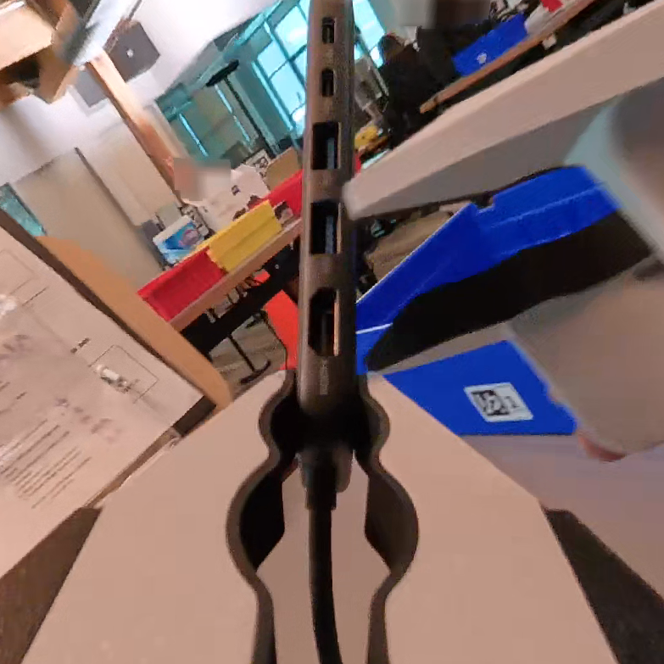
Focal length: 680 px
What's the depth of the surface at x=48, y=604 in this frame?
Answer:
It's about 76 millimetres away.
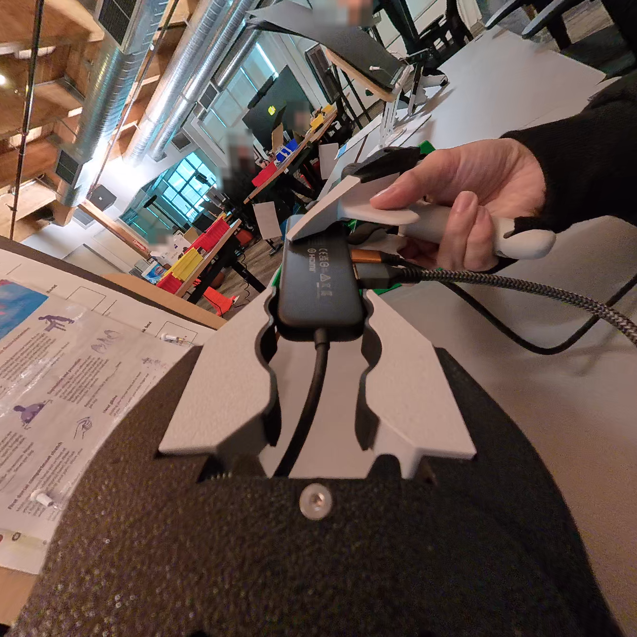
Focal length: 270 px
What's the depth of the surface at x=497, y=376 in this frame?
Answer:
It's about 235 millimetres away.
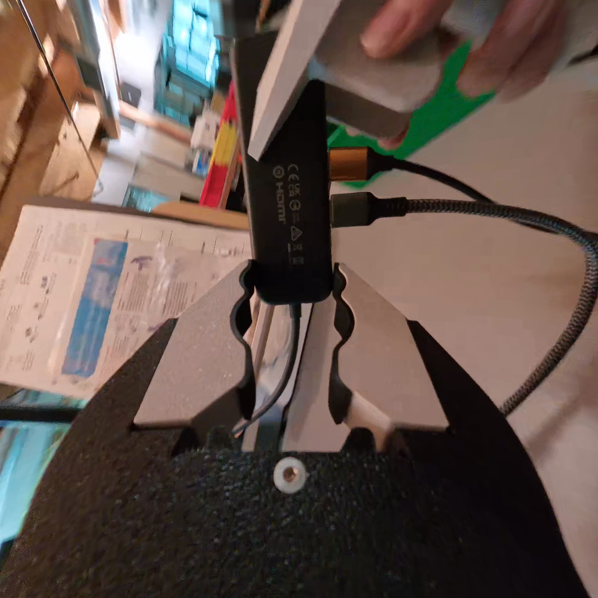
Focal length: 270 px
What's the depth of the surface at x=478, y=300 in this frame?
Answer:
It's about 233 millimetres away.
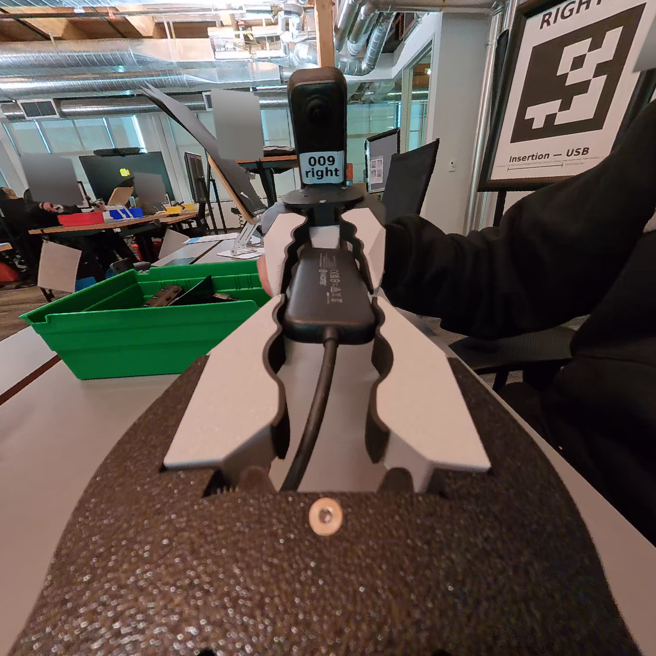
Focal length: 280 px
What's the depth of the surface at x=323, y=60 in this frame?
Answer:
It's about 3116 millimetres away.
